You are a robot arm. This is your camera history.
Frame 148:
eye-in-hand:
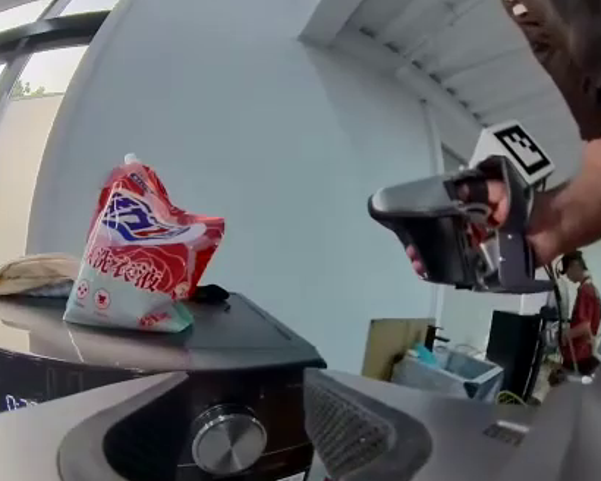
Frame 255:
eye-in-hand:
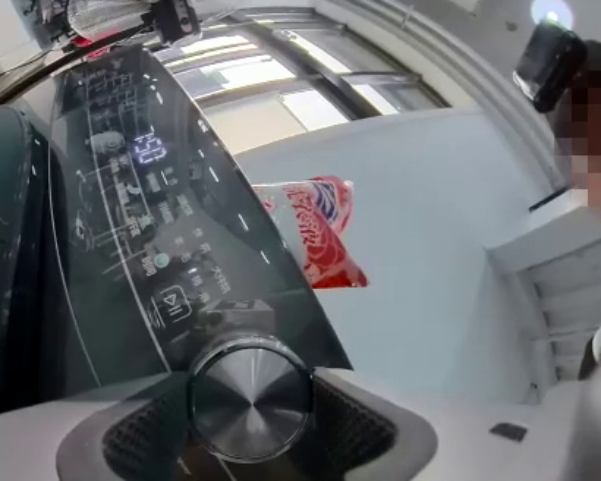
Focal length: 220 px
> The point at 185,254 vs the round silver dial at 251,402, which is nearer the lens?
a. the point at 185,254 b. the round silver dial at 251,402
b
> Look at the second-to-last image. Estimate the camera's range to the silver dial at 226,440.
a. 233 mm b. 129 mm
b
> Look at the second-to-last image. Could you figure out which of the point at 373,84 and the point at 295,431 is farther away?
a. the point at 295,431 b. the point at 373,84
b
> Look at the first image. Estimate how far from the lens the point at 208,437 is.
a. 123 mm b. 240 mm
a
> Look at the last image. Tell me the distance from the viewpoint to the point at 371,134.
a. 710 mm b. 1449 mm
b
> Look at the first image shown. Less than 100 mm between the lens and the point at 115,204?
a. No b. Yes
a
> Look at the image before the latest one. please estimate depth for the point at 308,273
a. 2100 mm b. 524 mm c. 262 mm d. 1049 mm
d
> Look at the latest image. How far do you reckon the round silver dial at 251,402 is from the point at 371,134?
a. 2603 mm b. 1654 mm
b
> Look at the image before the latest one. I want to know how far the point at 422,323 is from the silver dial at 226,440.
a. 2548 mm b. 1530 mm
b
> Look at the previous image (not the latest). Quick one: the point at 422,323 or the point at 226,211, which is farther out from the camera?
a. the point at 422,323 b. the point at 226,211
a
